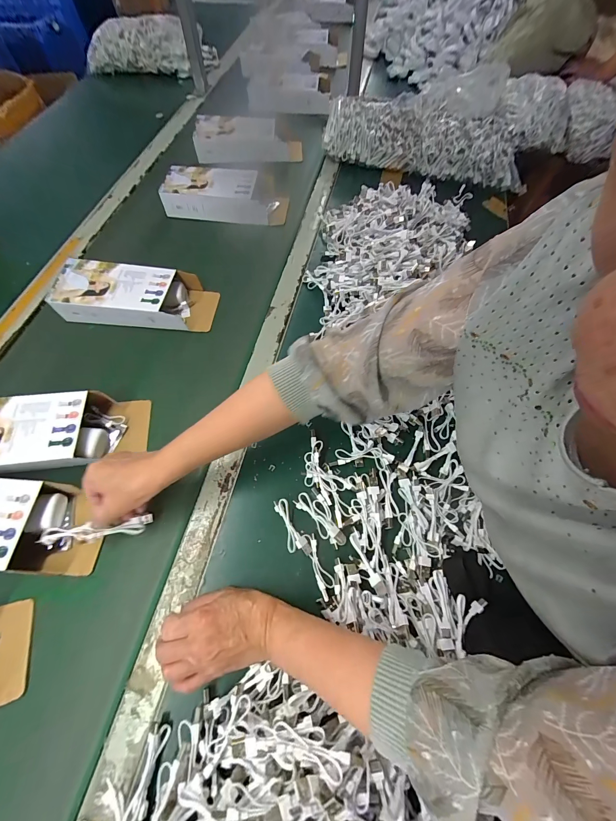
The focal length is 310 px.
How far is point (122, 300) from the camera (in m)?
0.509
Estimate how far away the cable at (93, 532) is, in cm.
37.3
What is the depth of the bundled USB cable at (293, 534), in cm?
39.3
